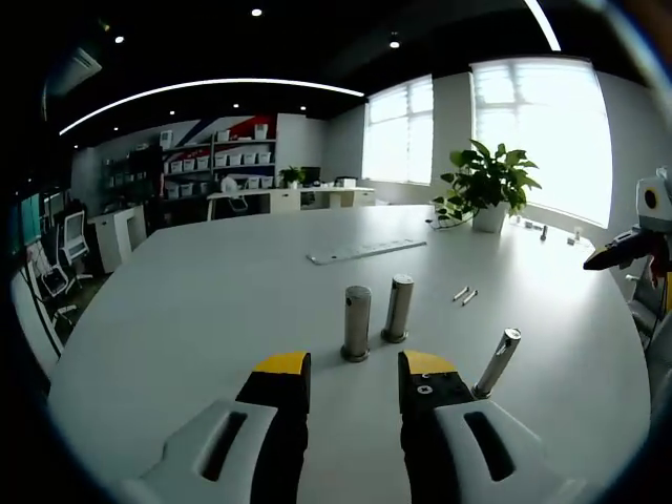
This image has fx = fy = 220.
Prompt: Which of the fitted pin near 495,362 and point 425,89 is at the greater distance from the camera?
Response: point 425,89

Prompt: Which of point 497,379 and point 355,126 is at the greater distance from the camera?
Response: point 355,126

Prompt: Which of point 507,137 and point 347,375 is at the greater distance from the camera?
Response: point 507,137

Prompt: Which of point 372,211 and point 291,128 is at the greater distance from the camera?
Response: point 291,128

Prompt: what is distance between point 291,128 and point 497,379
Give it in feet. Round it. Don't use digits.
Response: twenty feet

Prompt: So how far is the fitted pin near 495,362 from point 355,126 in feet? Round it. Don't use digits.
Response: seventeen feet

